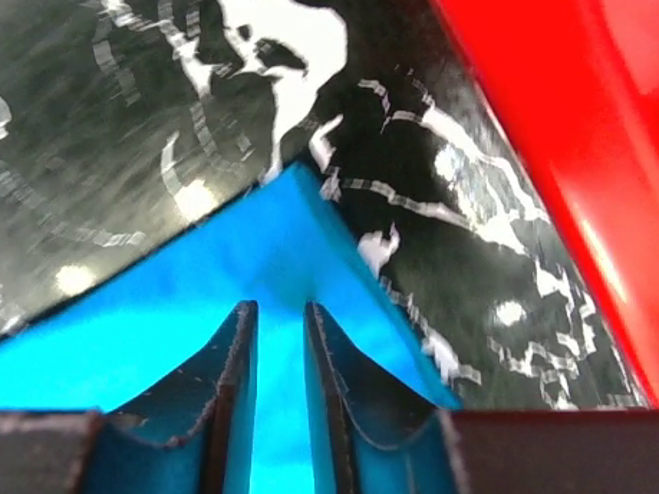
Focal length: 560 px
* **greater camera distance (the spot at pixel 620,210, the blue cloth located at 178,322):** blue cloth located at 178,322
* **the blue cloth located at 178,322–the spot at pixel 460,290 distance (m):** 0.084
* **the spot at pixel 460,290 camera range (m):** 0.162
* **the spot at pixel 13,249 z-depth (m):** 0.168
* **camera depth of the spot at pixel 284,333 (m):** 0.167
